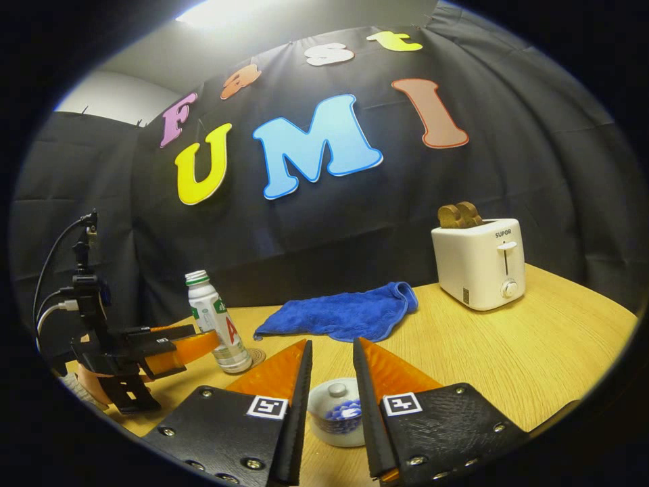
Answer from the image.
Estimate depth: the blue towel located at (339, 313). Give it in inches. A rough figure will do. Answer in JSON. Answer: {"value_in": 17}
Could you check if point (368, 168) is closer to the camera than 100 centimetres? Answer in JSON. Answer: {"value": true}
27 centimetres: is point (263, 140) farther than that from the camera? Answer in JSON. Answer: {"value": true}
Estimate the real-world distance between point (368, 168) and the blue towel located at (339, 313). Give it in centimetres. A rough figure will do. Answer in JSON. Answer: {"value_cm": 43}
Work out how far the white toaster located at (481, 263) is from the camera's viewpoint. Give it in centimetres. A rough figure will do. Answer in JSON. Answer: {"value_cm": 27}
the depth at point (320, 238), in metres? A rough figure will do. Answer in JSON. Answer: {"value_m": 0.60}
